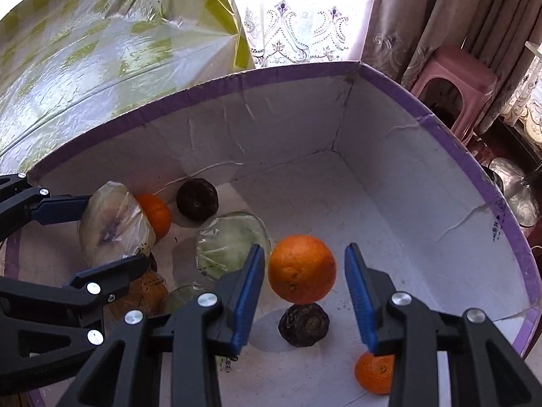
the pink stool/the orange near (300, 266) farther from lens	the pink stool
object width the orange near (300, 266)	2.9 centimeters
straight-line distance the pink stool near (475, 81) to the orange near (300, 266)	101.2 centimeters
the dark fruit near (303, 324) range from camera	16.9 centimeters
